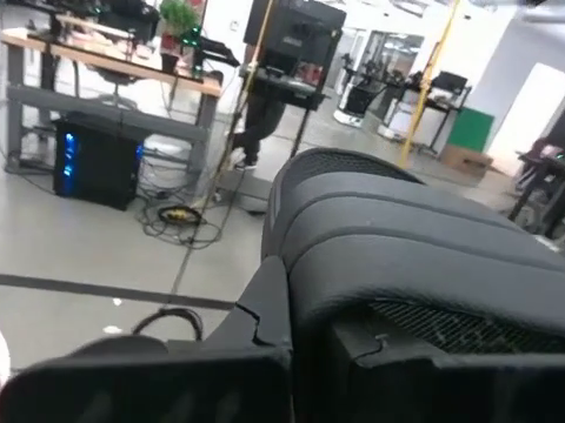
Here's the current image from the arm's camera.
Looking at point (542, 214) and the black slide at (417, 282), the one further back is point (542, 214).
Looking at point (431, 330) and point (492, 35), the one further back is point (492, 35).
Looking at point (453, 127) and point (199, 72), the one further back is point (453, 127).
Looking at point (494, 44) and point (52, 19), the one further back is point (494, 44).
The distance separating point (492, 35) and point (199, 72) is roughly 4.57 metres.
The distance from the black slide at (417, 282) to point (542, 214) is 4.83 metres.
